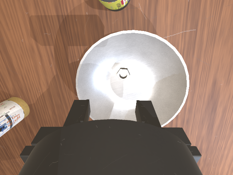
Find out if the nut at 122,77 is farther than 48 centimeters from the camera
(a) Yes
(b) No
(b)
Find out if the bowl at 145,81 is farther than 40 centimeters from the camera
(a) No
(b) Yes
(a)
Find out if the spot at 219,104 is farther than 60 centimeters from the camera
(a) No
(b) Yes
(a)
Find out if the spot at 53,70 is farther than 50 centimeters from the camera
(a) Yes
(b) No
(b)
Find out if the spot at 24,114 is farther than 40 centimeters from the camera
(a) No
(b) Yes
(a)
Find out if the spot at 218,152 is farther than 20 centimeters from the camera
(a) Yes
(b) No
(a)
